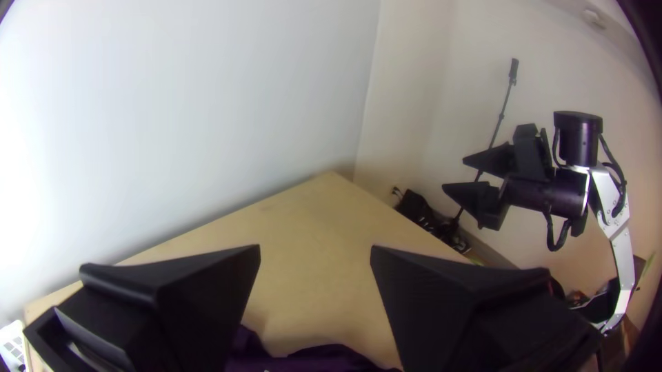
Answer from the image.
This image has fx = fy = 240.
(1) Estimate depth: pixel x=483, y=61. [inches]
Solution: 37.6
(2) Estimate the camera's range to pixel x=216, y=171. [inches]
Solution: 25.5
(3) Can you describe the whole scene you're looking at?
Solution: Your two black gripper fingers frame a mostly bare wooden table set against pale walls, with dark purple fabric at the near edge. On the right, a second robot arm with a black gripper and a white link reaches in. Behind it, a thin dark pole and some dark equipment stand beyond the table.
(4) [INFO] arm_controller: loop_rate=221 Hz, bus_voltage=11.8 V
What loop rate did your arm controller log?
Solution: The logged loop rate was 221 Hz.
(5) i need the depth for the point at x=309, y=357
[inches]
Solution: 12.6
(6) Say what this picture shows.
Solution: Your black gripper fingers are over a light wooden table with some dark purple fabric on it, and another robot arm is visible on the right.
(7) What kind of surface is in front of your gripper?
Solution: A light wooden tabletop
